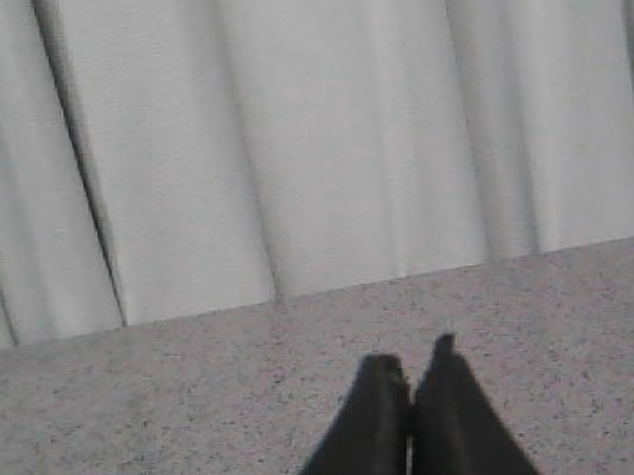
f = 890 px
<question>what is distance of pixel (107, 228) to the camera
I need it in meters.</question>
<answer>0.629 m</answer>
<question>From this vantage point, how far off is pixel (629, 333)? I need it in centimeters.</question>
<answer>51.7 cm</answer>
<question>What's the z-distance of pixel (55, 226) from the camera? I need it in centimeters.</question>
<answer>61.7 cm</answer>
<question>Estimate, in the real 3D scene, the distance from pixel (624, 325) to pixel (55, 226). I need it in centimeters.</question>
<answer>37.3 cm</answer>
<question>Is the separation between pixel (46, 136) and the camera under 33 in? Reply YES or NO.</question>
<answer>YES</answer>
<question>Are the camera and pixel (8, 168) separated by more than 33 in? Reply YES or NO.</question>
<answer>NO</answer>
